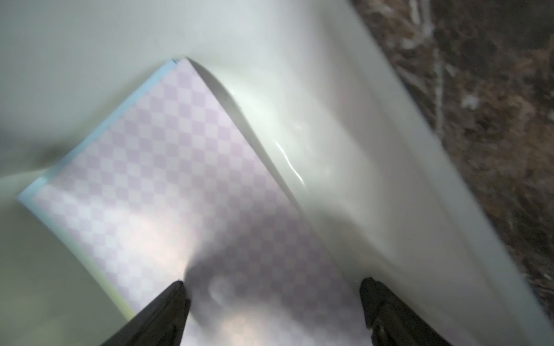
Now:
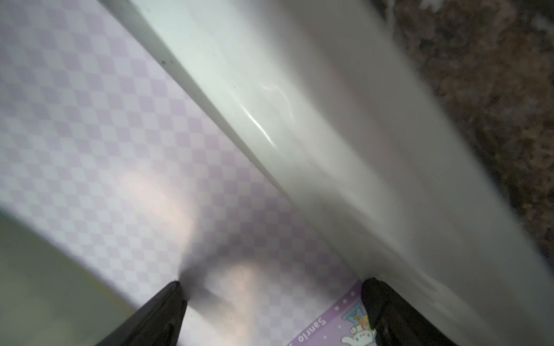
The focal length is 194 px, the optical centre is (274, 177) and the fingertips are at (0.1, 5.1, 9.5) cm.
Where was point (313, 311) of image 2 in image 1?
out of view
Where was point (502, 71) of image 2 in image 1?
[532, 151]
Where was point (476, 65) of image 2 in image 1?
[511, 147]
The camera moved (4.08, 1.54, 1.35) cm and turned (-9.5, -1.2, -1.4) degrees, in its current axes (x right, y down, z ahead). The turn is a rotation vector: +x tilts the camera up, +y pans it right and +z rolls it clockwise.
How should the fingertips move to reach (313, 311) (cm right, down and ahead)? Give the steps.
Match in image 1: out of view, so can't triangulate
Depth ≈ 10.4 cm
Right of the camera ≈ 2.1 cm
Down from the camera ≈ 6.7 cm
Offset = (right, down, depth) − fingertips = (2.1, 6.7, 10.4) − (0.1, 5.1, 9.5) = (2.0, 1.6, 0.9) cm
Would closing now pinch that exact spot? no
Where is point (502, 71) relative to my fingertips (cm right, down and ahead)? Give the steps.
Match in image 1: (532, 151)
Lens distortion: small
With the camera's turn undone = (532, 151) rotated by (9.5, 1.2, 1.4) degrees = (554, 123)
Parallax in x = 554 − 502 = 52 px
Pixels from centre = 554 − 274 = 280 px
Depth = (focal length × move right − pixels from centre × move ahead) ÷ parallax = (194 × 4.08 − 280 × 1.35) ÷ 52 = (791.52 − 378) ÷ 52 = 413.52 ÷ 52 = 8.0 cm
Right of the camera ≈ 9.4 cm
Down from the camera ≈ -4.1 cm
Offset = (right, down, depth) − fingertips = (9.4, -4.1, 8.0) − (0.1, 5.1, 9.5) = (9.3, -9.2, -1.5) cm
Would closing now pinch that exact spot? no
